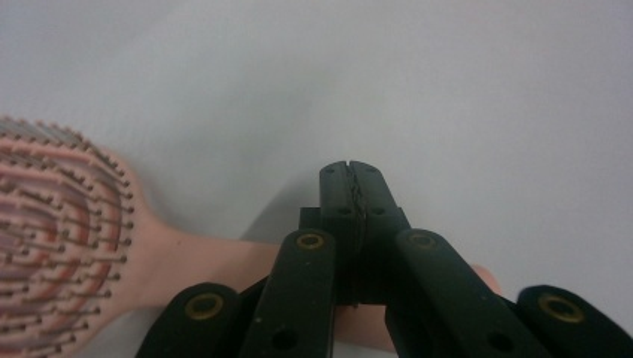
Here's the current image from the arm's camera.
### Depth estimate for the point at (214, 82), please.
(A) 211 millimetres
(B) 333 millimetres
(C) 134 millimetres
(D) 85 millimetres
C

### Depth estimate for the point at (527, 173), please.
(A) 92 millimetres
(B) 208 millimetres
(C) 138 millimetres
C

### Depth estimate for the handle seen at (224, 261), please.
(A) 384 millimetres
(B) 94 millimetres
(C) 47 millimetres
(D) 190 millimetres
B

